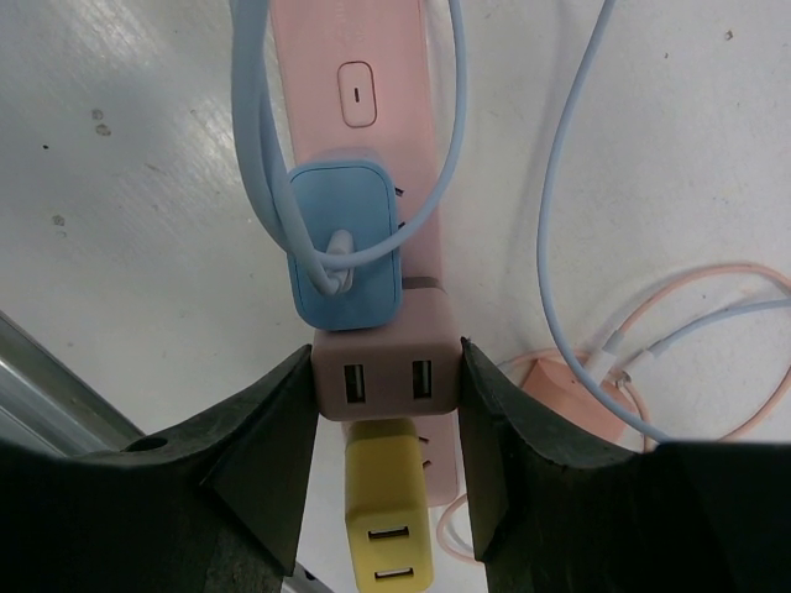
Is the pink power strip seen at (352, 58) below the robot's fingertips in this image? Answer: No.
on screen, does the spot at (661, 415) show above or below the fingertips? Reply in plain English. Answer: In the 2D image, the spot at (661, 415) is below the fingertips.
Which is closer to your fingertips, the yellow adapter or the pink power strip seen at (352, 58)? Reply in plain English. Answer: Looks like the yellow adapter.
